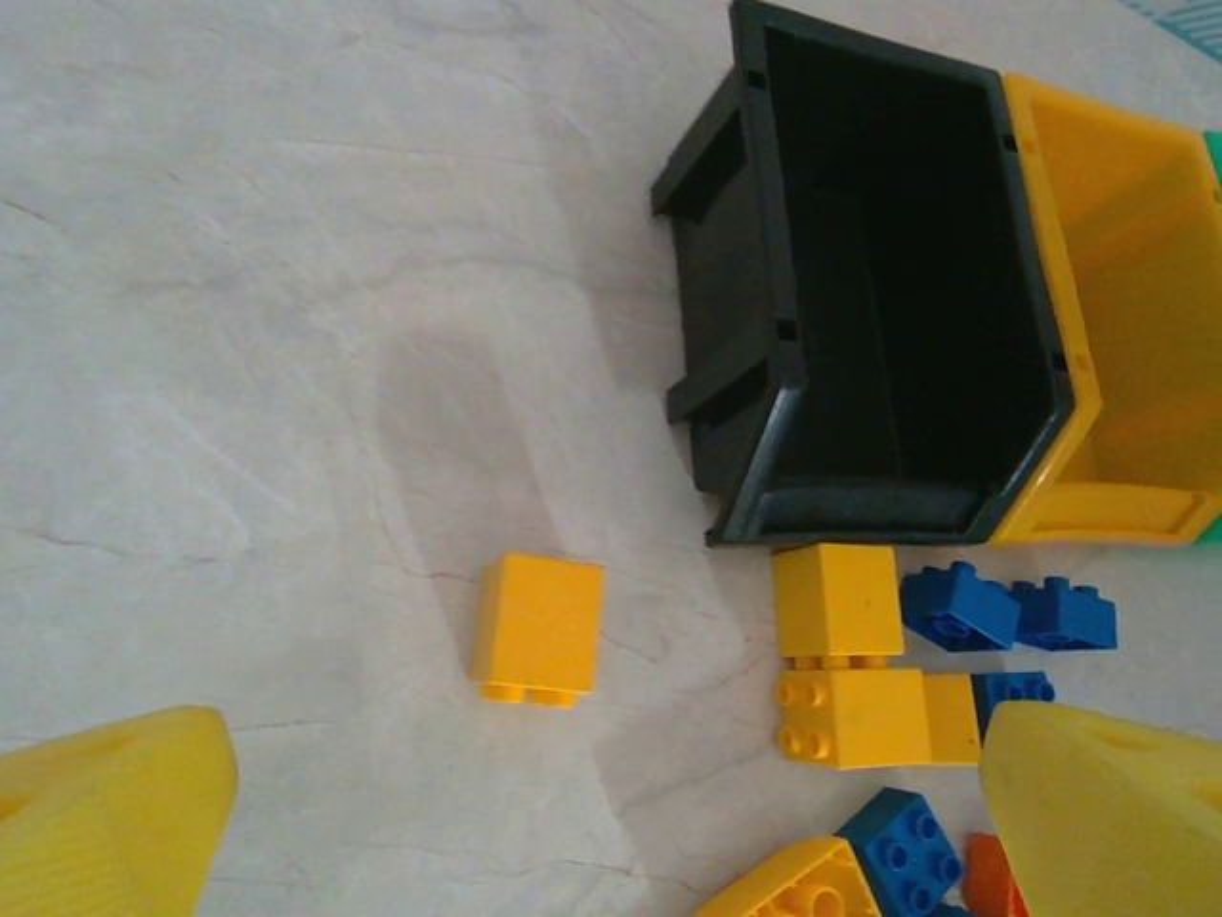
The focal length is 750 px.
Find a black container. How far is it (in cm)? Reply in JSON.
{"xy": [875, 392], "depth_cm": 32.1}
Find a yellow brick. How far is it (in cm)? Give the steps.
Pixel: (846, 717)
Endpoints: (784, 721), (927, 716)
Size in the image = √((927 − 784)² + (721 − 716)²) = 143 px
True size ≈ 4.9 cm
Depth = focal length × true size / size in the image = 750 × 4.9 / 143 = 25.7 cm
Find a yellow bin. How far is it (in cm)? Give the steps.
Pixel: (1121, 186)
Endpoints: (1107, 540), (1117, 110)
Size in the image = √((1117 − 1107)² + (540 − 110)²) = 430 px
True size ≈ 17.9 cm
Depth = focal length × true size / size in the image = 750 × 17.9 / 430 = 31.2 cm
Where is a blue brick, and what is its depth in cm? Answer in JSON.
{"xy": [905, 854], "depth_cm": 25.4}
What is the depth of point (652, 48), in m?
0.338
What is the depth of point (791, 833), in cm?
26.4
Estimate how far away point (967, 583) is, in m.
0.280
